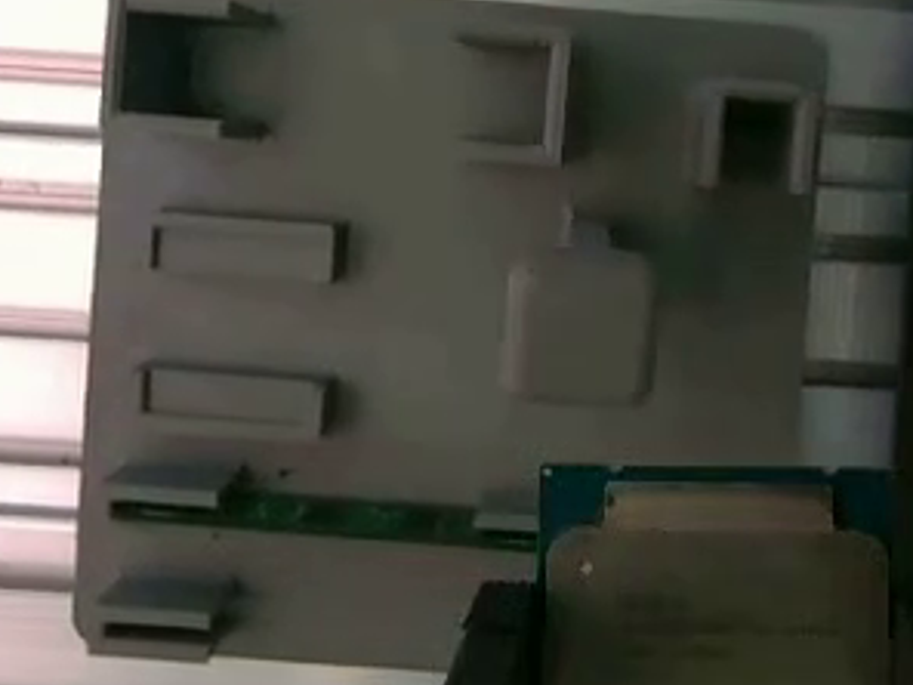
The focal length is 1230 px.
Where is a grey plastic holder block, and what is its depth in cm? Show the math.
Pixel: (436, 245)
Edge pixels: (94, 310), (800, 350)
Apparent size = √((800 − 94)² + (350 − 310)²) = 707 px
True size ≈ 21.6 cm
Distance from the camera = focal length × true size / apparent size = 1230 × 21.6 / 707 = 37.6 cm
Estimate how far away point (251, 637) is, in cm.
37.6
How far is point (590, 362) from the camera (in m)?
0.236
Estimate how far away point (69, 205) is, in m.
0.375
